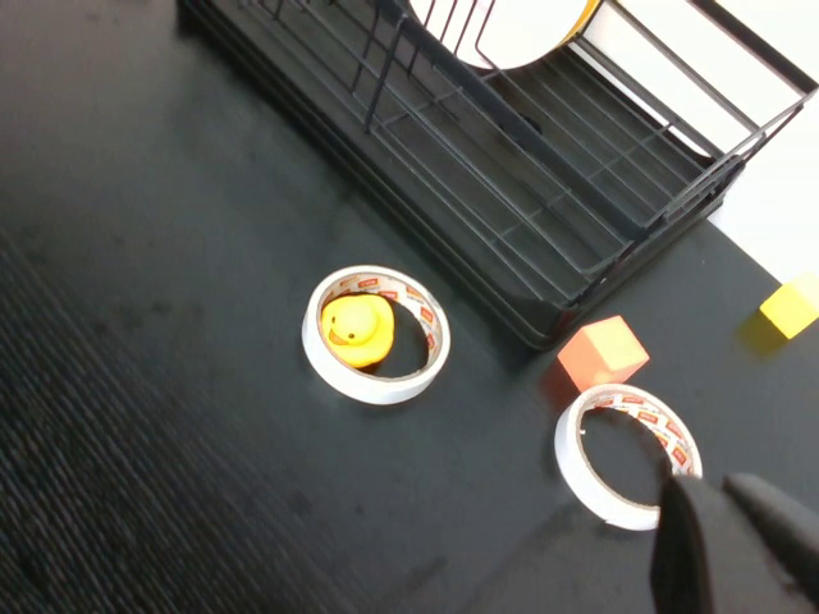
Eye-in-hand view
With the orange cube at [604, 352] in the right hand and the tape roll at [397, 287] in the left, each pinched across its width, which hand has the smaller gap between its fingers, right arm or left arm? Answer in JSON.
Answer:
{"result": "right arm"}
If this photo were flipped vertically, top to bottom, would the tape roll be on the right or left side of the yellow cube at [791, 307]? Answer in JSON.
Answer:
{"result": "left"}
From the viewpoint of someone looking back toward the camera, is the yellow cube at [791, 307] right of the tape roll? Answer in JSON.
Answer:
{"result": "no"}
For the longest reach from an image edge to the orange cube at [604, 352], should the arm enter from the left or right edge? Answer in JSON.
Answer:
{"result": "left"}
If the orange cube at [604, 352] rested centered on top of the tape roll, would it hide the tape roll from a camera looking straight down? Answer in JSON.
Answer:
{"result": "no"}
